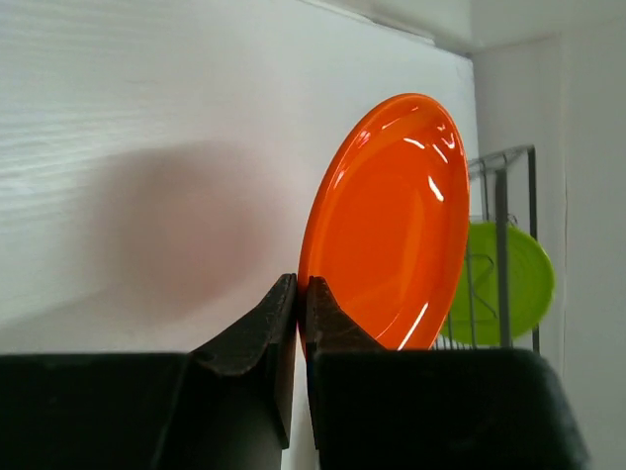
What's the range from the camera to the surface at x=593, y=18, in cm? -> 61.2 centimetres.
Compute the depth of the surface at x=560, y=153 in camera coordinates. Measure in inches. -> 28.3 inches.
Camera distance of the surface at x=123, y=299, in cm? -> 18.1 centimetres.
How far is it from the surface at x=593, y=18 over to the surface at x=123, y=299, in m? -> 0.784 metres.
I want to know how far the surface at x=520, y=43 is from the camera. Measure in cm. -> 68.8 centimetres.
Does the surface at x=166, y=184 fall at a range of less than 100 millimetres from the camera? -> No.
